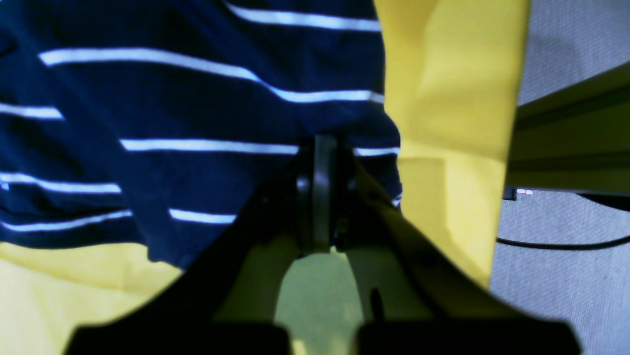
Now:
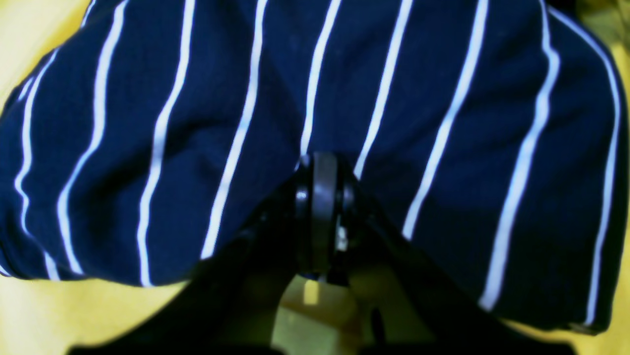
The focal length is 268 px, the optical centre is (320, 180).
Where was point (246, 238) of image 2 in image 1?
on the gripper
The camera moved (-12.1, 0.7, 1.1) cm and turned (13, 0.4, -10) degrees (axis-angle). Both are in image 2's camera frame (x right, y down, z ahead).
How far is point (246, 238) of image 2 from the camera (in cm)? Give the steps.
In image 1: it moves with the camera, so can't triangulate
Depth by eye ≈ 7.0 cm
